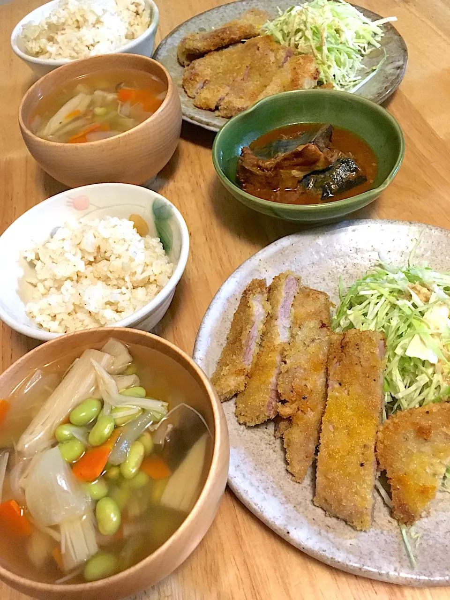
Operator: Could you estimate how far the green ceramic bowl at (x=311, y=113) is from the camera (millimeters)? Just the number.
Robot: 552
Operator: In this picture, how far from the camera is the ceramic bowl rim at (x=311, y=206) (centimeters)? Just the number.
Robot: 46.5
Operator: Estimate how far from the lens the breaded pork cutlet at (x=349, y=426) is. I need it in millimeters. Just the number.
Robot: 397
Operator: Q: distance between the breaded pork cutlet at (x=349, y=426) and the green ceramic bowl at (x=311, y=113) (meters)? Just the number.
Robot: 0.272
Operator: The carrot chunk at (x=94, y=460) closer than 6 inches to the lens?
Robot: no
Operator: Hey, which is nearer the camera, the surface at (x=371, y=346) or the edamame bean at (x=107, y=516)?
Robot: edamame bean at (x=107, y=516)
